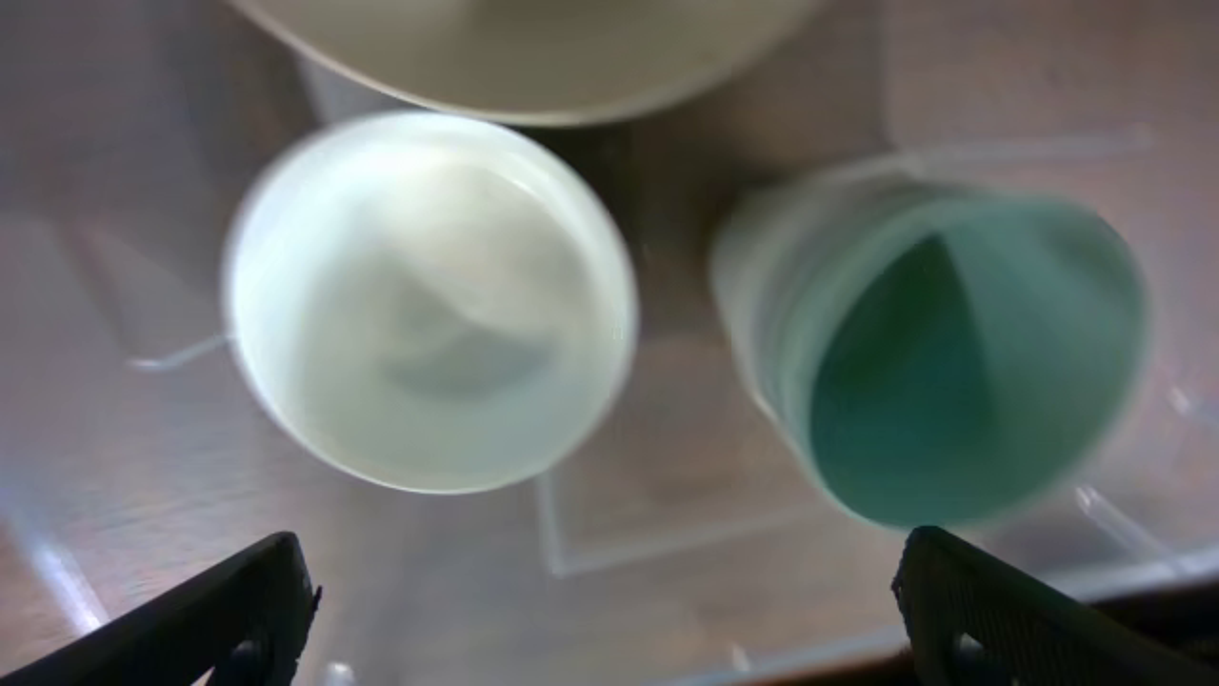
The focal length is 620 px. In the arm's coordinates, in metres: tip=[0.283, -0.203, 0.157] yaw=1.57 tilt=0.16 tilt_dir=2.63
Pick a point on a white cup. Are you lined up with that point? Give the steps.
White cup: at (433, 307)
Spot straight below the gripper: (582, 338)
Error right in the picture ~ -0.052 m
Error up in the picture ~ 0.006 m
Picture right, in the arm's axes = (cos(yaw), sin(yaw)) = (cos(1.57), sin(1.57)) = (0.001, 1.000)
Picture up, in the arm's axes = (-sin(yaw), cos(yaw)) = (-1.000, 0.001)
Move = error right * picture right + error up * picture up = -0.052 * (0.001, 1.000) + 0.006 * (-1.000, 0.001) = (-0.006, -0.052) m
Target = tip + move = (0.283, -0.203) + (-0.006, -0.052) = (0.277, -0.255) m
Length of the move = sqrt((-0.006)**2 + (-0.052)**2) = 0.052 m
Lined up (within 0.02 m)? 0.052 >= 0.02, so no
